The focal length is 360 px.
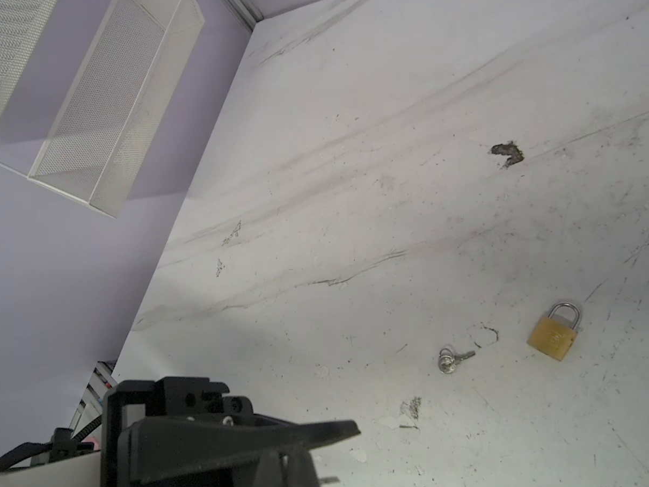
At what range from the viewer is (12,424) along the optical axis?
526mm

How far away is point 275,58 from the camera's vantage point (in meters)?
0.665

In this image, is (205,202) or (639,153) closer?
(639,153)

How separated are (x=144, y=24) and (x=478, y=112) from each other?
1.722 feet

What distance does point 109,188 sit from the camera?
0.467 metres

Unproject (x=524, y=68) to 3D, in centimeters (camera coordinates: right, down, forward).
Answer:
(20.0, -16.5, 40.5)

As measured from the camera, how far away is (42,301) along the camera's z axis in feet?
1.761

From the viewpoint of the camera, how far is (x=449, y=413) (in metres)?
0.321

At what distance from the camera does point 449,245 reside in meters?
0.376

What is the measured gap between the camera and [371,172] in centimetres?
46.0

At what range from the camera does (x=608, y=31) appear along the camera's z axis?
0.376m

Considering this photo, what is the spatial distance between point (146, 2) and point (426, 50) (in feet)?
1.434

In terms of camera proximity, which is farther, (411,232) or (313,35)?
(313,35)

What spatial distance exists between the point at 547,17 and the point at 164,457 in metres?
0.498

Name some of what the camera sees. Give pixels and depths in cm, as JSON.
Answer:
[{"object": "brass lock", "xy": [555, 333], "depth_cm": 29.8}]

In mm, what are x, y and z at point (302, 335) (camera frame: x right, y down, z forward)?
(-28, 104, 426)

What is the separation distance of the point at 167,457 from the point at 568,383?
0.967ft

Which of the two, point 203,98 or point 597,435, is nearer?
point 597,435
